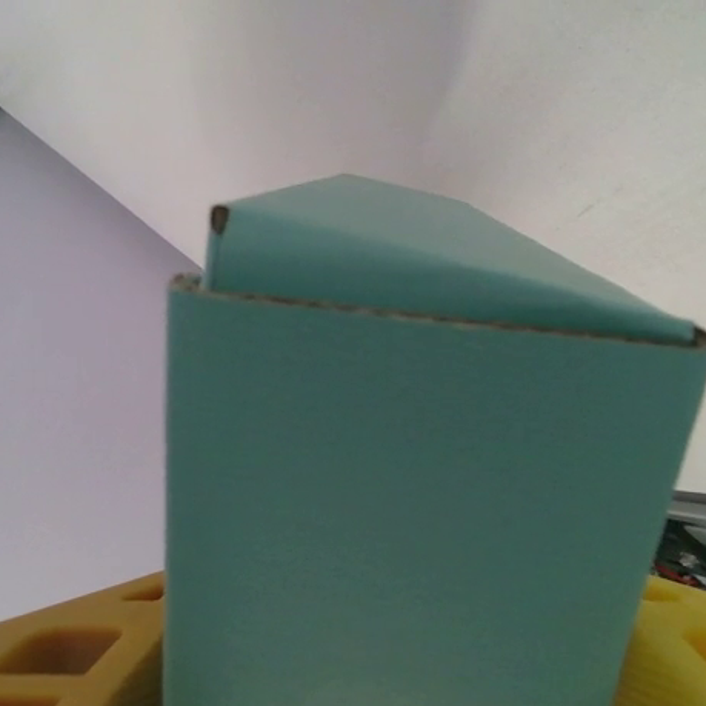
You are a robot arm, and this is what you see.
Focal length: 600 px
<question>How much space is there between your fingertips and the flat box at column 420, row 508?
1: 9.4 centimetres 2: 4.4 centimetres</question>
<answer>2</answer>
